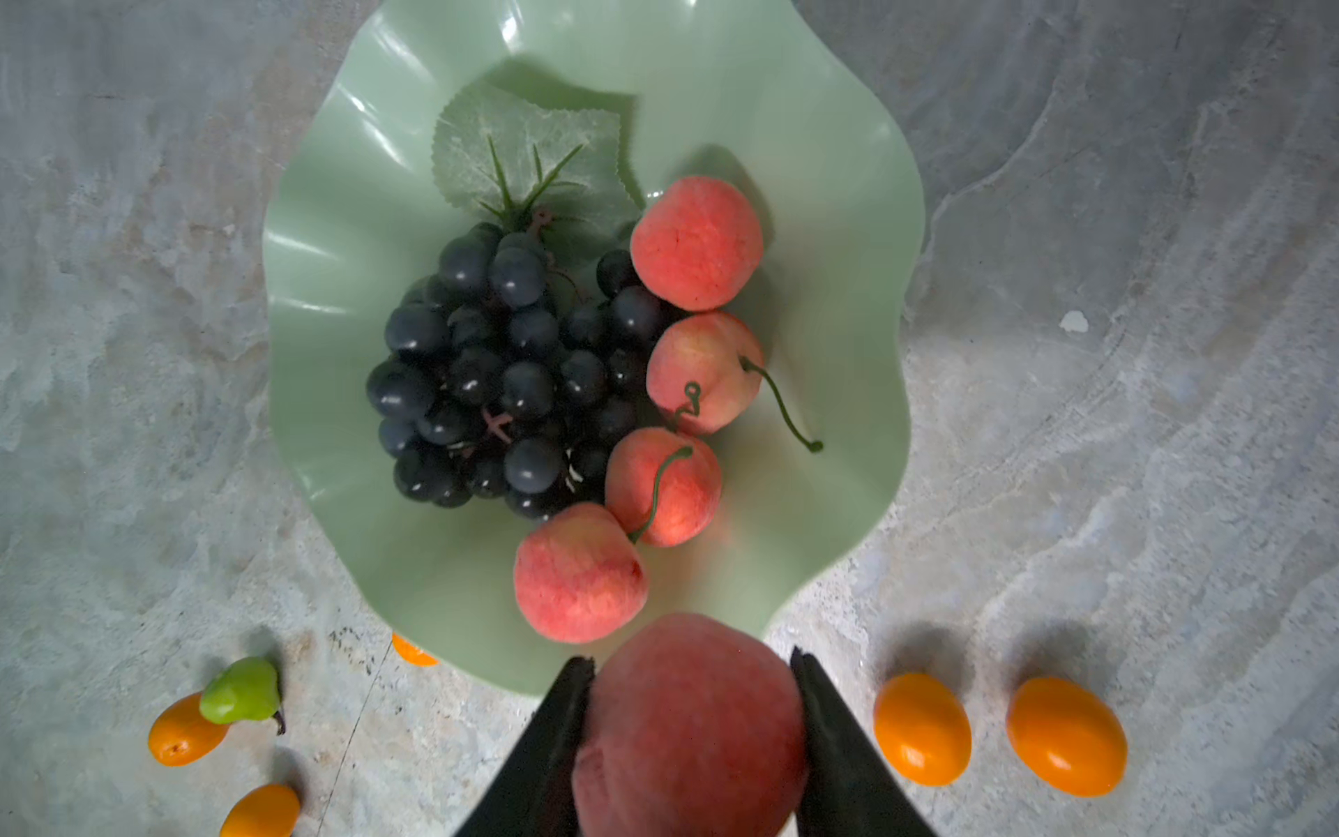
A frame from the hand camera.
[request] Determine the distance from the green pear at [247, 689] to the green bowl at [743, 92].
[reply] About 355 millimeters.
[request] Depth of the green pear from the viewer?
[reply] Approximately 249 millimeters.
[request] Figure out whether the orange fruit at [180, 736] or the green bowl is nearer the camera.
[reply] the green bowl
